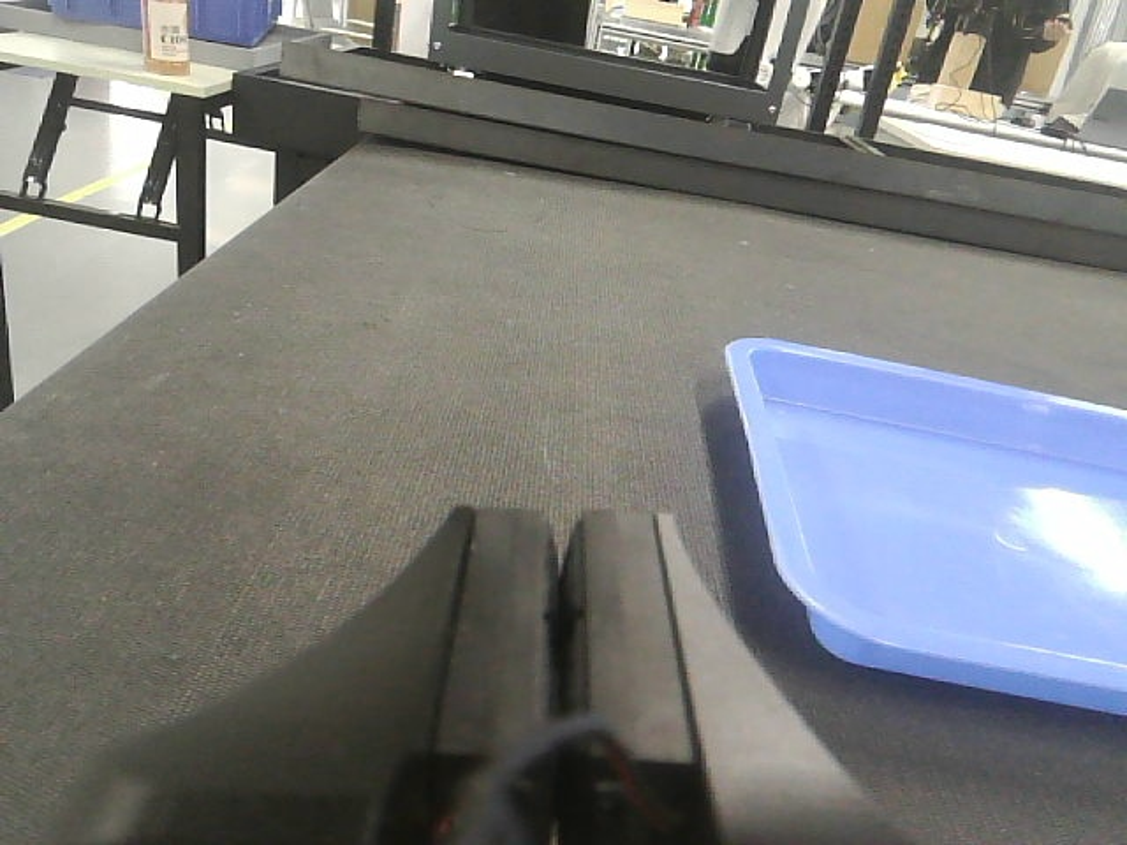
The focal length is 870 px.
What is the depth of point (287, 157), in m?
1.028
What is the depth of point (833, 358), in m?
0.509
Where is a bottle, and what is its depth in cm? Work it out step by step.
Location: (168, 32)
Opposite edges: (143, 38), (186, 37)
Size in the image = sqrt((186 - 143)^2 + (38 - 37)^2) = 43 px
Real size: about 6.2 cm
Distance from the camera = focal length * real size / size in the image = 870 * 6.2 / 43 = 125.4 cm
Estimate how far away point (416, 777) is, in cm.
6.5
